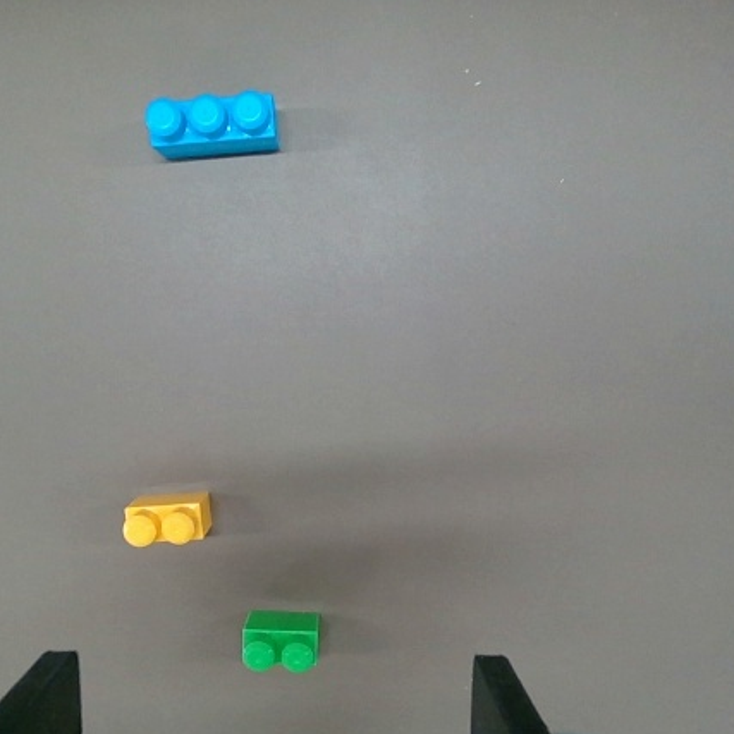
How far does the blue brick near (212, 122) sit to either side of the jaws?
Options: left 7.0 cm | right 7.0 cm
left 7.0 cm

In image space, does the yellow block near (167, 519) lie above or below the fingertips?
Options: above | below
above

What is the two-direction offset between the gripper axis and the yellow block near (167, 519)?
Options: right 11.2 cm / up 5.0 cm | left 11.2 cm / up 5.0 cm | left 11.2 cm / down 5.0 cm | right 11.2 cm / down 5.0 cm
left 11.2 cm / down 5.0 cm

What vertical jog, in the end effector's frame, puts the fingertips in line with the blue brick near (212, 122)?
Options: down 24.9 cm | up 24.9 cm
up 24.9 cm

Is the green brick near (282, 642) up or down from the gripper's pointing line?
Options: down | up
down

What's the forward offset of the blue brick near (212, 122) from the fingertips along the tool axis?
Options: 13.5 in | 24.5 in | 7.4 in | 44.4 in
13.5 in

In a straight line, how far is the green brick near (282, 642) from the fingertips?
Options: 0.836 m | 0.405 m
0.405 m

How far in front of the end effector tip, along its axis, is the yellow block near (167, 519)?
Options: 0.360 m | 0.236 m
0.360 m

